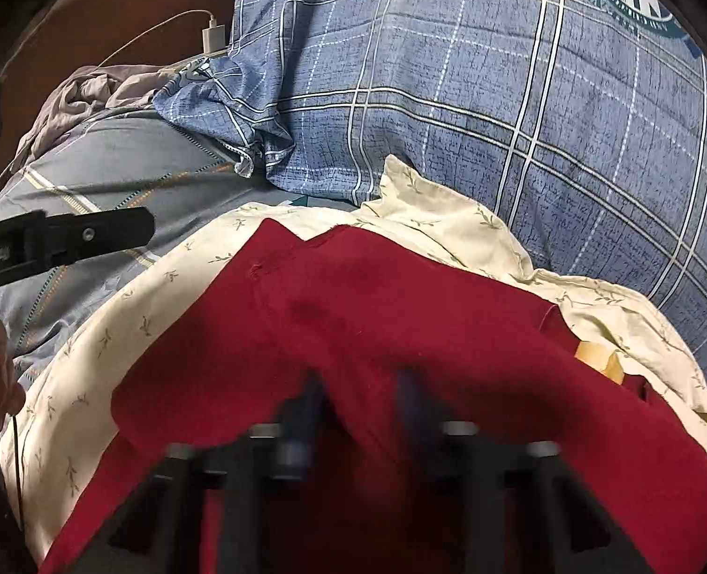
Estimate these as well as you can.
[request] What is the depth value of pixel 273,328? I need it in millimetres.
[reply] 125
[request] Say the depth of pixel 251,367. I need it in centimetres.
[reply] 11.3
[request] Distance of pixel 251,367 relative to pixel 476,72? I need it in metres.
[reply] 0.250
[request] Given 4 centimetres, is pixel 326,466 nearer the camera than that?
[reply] nope
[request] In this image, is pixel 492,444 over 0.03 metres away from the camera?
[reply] yep
